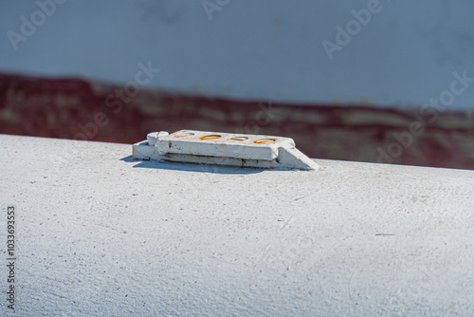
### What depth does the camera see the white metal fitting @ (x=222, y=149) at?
approx. 1.156 m

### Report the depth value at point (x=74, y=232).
approx. 0.956 m

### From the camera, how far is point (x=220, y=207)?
approx. 1.011 m

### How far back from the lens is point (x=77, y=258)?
approx. 0.909 m

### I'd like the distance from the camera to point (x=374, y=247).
approx. 0.913 m

